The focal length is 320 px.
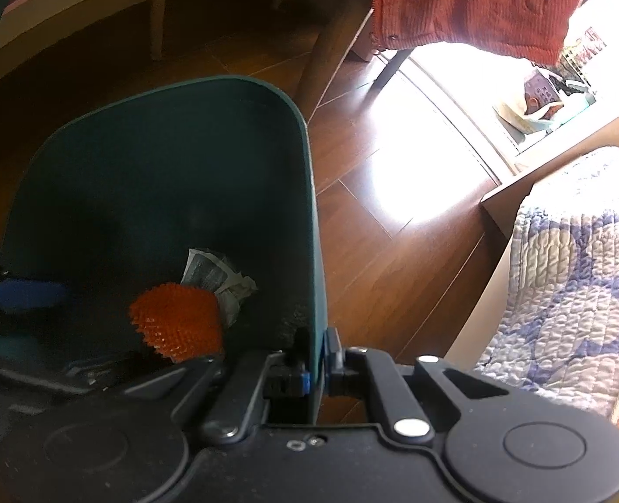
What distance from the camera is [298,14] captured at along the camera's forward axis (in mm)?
644

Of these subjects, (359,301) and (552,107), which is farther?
(552,107)

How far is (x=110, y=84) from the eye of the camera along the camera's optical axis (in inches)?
17.73

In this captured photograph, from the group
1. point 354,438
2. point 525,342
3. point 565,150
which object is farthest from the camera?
point 565,150

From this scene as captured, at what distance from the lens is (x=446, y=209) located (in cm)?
58.1

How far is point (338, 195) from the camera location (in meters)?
0.511

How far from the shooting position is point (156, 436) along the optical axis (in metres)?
0.049

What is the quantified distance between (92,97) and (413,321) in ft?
2.230

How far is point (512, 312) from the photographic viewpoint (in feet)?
0.852

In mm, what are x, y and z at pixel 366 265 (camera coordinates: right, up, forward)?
(88, -21, 492)

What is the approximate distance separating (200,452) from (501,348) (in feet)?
0.873

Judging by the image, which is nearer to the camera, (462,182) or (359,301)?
(359,301)

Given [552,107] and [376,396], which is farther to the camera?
[552,107]

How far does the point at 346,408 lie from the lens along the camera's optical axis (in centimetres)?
42.4

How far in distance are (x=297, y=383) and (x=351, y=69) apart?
0.687m

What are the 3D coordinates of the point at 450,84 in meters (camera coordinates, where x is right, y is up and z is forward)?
(0.378, 0.454, 0.730)

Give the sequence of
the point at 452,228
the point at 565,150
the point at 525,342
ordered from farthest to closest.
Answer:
the point at 452,228, the point at 565,150, the point at 525,342

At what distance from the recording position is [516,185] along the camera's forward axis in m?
0.522

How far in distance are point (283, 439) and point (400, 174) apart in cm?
57.1

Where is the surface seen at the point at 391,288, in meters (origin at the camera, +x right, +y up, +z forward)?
(0.129, -0.058, 0.495)

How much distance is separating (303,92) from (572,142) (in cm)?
45.1

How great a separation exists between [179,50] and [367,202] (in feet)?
1.550

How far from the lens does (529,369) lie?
186 millimetres
